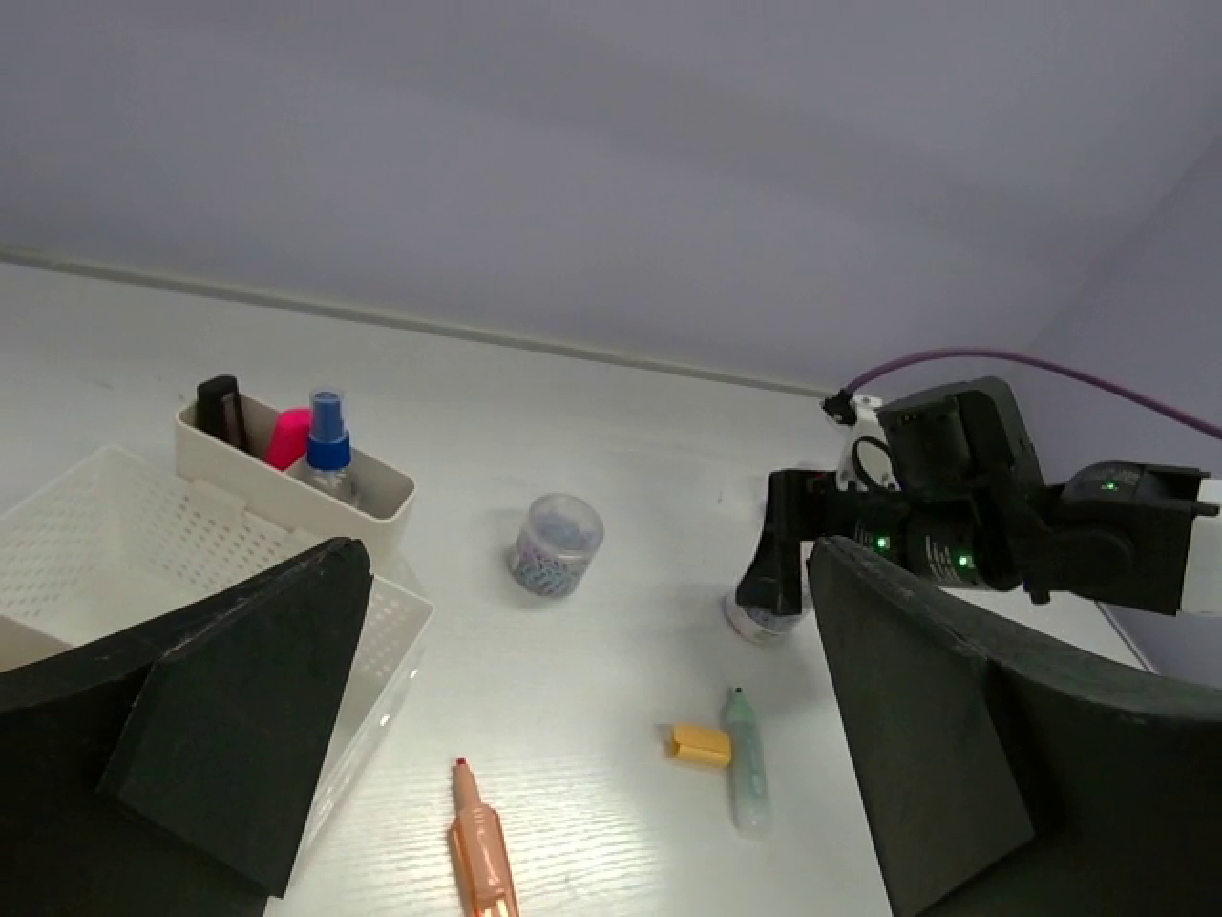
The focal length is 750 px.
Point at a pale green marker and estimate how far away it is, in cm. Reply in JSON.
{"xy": [749, 782], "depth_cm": 49.1}
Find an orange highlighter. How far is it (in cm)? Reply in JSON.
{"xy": [478, 841], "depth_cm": 40.1}
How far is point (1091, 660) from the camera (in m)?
0.085
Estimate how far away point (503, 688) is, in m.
0.486
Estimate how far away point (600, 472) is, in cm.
66.6
